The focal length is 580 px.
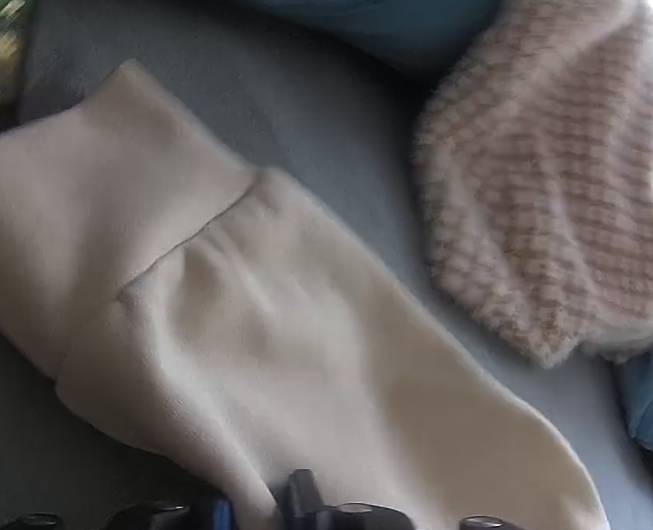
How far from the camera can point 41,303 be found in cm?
12.7

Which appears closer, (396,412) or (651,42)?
(396,412)

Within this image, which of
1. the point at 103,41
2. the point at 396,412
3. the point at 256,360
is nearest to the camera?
the point at 256,360

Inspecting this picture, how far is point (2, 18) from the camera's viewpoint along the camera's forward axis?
161mm

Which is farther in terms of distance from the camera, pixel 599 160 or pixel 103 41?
pixel 599 160

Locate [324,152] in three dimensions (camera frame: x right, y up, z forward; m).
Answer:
(0.000, 0.054, 0.275)

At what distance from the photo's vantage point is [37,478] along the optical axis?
0.123m

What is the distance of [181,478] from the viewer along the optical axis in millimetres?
142

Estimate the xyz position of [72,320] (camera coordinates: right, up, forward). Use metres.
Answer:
(-0.061, -0.012, 0.129)

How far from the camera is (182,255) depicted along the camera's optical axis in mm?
162

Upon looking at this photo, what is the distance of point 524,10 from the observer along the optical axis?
0.985ft

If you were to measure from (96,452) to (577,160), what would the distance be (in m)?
0.305

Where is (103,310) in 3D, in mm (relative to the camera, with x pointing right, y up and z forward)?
(-53, -10, 131)

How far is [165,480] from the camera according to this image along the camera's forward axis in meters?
0.140

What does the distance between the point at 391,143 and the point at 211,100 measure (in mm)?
120

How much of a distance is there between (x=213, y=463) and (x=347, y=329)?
8.0 cm

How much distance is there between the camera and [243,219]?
185 mm

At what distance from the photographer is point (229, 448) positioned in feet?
0.435

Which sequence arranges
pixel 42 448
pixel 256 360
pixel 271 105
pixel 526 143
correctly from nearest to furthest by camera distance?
pixel 42 448 → pixel 256 360 → pixel 271 105 → pixel 526 143

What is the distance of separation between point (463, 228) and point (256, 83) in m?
0.124

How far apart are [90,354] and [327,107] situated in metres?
0.211

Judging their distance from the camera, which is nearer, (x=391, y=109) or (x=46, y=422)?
(x=46, y=422)
